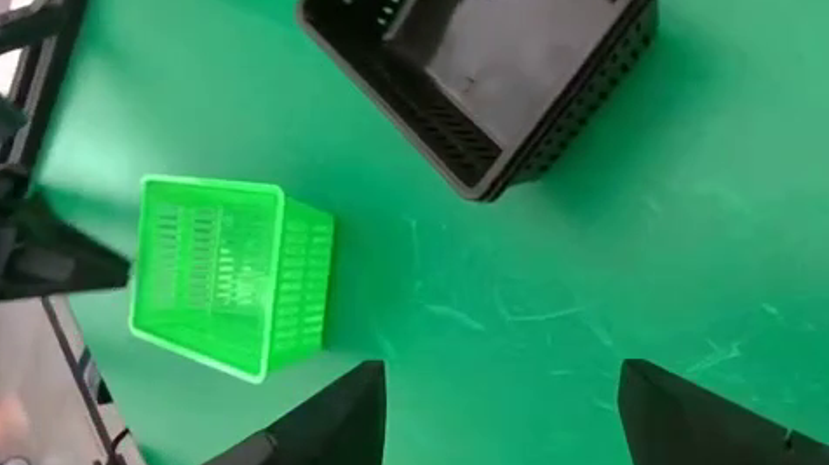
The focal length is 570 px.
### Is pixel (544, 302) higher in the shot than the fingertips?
Yes.

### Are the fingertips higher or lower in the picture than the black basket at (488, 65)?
Lower.

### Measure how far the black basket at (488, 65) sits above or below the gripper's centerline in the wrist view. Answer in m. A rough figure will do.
0.06m up.

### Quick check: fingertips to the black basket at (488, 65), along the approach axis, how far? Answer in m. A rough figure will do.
0.22m.

